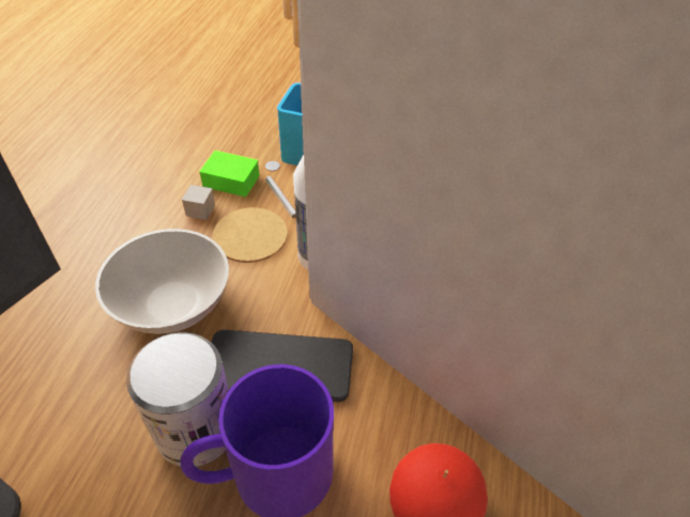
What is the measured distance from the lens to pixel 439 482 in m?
0.454

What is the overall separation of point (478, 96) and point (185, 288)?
1.406 ft

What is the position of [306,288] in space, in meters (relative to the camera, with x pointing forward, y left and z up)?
(0.672, 0.043, -0.034)

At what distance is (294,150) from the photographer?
79.6cm

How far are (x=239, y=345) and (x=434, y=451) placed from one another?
23.5 cm

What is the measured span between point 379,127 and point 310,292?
27.4 centimetres

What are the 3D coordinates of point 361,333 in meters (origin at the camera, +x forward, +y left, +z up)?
(0.615, -0.017, -0.078)

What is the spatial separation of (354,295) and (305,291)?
105 mm

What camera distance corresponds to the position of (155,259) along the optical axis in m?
0.670

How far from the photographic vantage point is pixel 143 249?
66.2cm

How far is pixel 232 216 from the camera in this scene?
2.432ft

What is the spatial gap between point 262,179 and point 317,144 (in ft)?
1.055

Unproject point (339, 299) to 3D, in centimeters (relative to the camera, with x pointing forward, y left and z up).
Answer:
(60.7, 0.5, -4.2)

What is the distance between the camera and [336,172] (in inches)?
19.17

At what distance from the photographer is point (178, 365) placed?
0.477 meters

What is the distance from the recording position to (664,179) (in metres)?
0.290

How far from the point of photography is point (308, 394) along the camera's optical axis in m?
0.497
